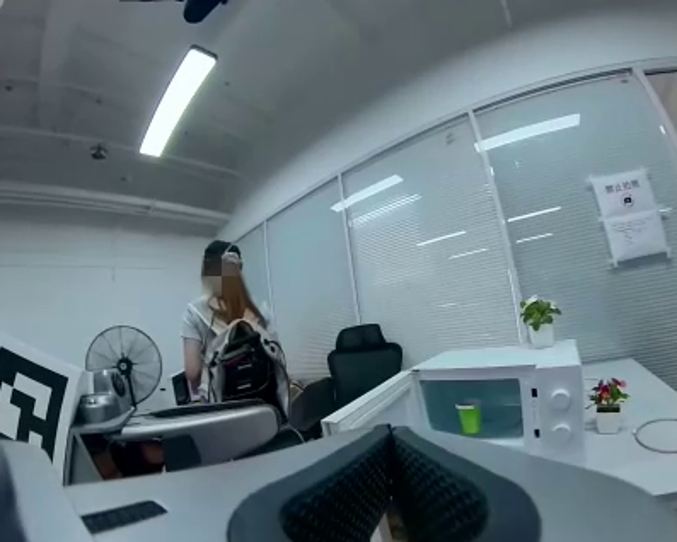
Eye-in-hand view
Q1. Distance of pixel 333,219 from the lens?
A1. approximately 7.2 feet

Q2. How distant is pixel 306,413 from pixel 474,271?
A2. approximately 4.7 feet

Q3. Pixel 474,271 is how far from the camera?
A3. approximately 4.5 feet

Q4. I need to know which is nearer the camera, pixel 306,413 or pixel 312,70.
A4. pixel 306,413

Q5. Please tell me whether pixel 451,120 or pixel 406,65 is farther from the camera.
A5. pixel 406,65

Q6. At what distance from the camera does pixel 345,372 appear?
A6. approximately 5.6 feet

